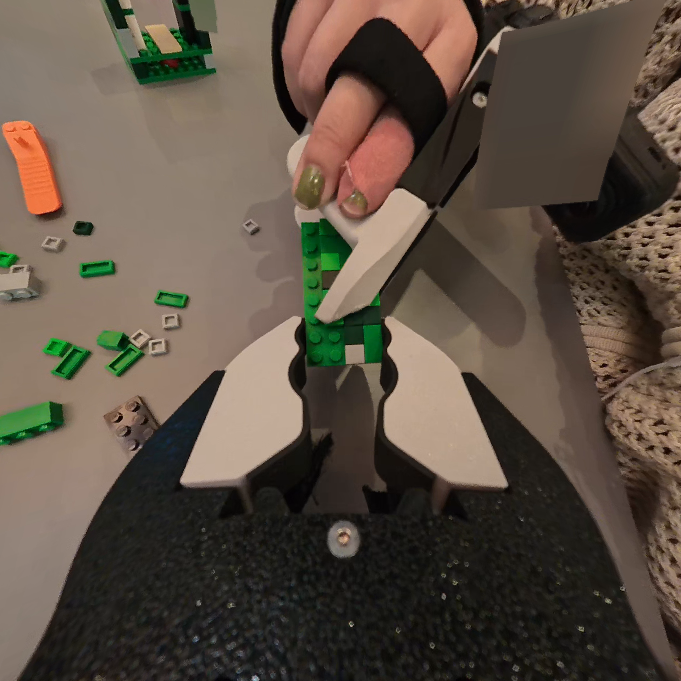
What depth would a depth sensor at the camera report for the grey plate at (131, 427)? 5.3 inches
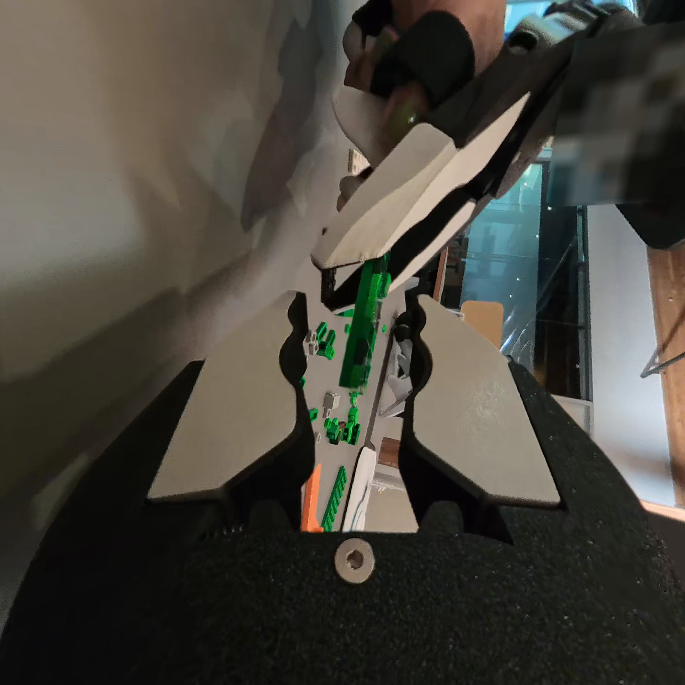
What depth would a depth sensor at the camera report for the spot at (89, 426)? 3.4 inches
